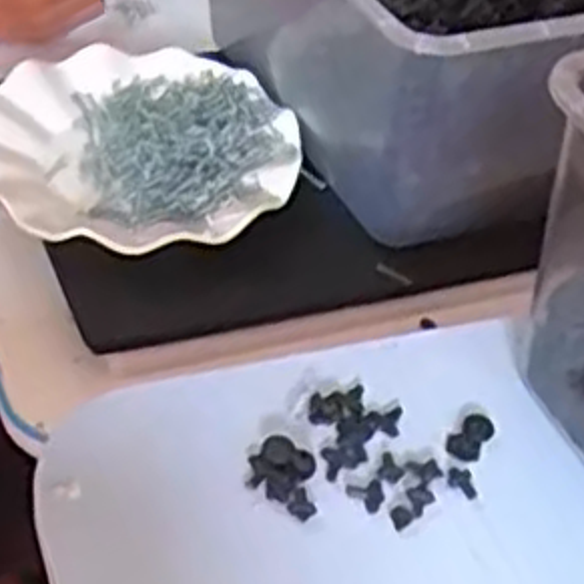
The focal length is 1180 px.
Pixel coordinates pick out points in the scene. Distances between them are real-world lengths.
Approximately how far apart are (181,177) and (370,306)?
12.6 cm

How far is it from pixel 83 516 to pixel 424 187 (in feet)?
0.861

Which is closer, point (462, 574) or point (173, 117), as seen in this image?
point (462, 574)

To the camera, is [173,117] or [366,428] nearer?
[366,428]

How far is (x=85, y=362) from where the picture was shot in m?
0.573

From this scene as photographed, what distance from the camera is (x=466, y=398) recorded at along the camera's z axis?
1.597 feet

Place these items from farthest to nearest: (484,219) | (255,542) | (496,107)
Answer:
(484,219), (496,107), (255,542)

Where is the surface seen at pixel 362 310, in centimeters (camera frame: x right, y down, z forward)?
(3.6, 0.9, 61.1)

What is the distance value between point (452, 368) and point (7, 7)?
0.385 meters

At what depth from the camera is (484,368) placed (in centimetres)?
49.7

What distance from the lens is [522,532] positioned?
450 mm

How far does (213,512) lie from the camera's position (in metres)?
0.437

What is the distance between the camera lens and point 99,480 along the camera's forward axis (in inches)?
17.24

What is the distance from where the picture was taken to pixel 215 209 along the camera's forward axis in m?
0.620

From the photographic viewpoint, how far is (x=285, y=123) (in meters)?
0.682

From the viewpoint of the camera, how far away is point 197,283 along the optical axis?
0.590 meters

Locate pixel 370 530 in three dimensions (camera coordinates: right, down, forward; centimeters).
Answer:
(2.9, 8.8, 44.0)

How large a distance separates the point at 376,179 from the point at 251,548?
0.253 m

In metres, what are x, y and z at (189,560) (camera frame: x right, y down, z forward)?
(-0.037, 0.096, 0.424)

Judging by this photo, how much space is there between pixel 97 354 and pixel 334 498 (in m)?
0.171

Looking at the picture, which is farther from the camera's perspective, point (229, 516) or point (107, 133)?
point (107, 133)

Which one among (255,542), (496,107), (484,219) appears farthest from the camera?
(484,219)

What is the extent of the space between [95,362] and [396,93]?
0.644 ft
